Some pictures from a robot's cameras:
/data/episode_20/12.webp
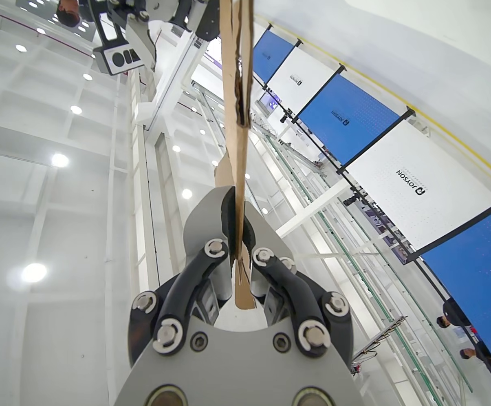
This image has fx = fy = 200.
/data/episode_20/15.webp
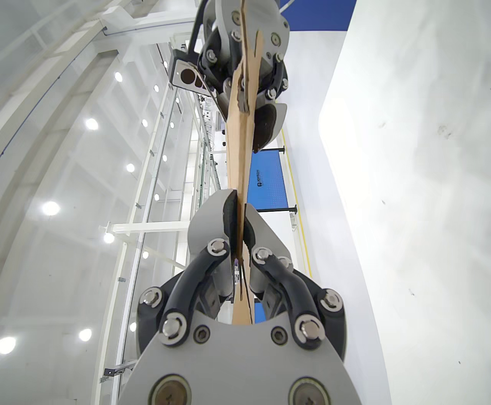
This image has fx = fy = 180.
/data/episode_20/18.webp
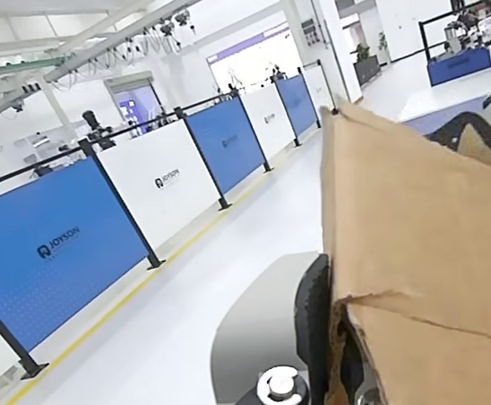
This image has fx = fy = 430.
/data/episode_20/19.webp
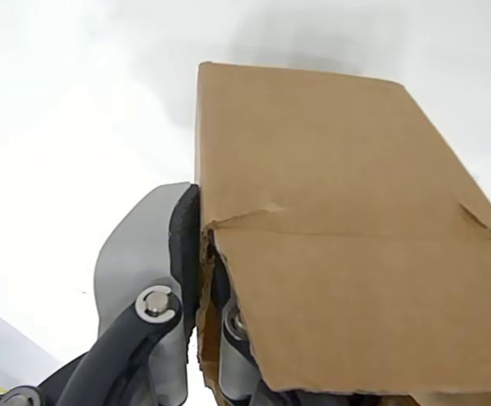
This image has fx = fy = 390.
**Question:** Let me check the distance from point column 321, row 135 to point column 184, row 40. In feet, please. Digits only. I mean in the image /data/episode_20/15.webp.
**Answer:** 28.3

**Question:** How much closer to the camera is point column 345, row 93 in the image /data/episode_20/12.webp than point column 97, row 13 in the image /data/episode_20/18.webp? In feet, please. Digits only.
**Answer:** 22.1

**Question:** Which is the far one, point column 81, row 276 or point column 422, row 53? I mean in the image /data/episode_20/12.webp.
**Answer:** point column 81, row 276

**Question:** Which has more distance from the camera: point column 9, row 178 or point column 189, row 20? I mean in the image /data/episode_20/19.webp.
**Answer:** point column 9, row 178

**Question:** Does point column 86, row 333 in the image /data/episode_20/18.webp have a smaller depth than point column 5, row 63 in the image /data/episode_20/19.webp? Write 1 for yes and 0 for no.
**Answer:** 0

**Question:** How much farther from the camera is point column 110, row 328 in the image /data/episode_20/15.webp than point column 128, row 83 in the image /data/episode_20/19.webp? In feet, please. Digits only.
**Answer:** 10.1

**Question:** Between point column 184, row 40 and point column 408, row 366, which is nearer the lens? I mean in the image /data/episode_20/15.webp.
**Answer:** point column 408, row 366

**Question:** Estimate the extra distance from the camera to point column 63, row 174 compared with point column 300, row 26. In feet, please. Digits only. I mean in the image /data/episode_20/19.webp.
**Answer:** 0.2

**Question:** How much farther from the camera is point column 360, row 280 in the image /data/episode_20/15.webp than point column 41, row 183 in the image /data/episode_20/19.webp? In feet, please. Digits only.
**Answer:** 4.0

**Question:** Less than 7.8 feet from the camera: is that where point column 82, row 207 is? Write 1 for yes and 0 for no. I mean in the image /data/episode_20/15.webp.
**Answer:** 0

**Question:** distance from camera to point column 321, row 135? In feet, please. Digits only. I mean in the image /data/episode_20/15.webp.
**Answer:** 2.1

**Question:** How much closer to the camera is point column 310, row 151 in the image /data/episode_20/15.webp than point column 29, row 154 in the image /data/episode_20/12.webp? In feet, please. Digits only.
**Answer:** 9.8

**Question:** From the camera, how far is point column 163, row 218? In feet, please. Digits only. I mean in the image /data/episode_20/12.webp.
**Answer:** 22.2

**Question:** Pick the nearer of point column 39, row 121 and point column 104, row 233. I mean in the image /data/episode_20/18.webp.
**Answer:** point column 104, row 233

